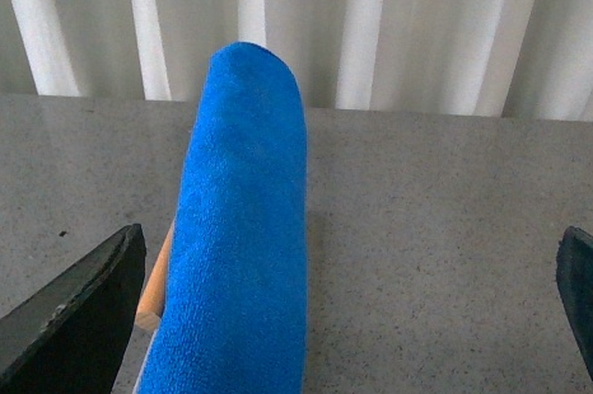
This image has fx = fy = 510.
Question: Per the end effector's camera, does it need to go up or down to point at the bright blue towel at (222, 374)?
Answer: Down.

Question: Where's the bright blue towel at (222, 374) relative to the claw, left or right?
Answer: Left.

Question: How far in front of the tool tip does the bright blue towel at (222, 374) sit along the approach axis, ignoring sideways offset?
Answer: Approx. 0.063 meters.

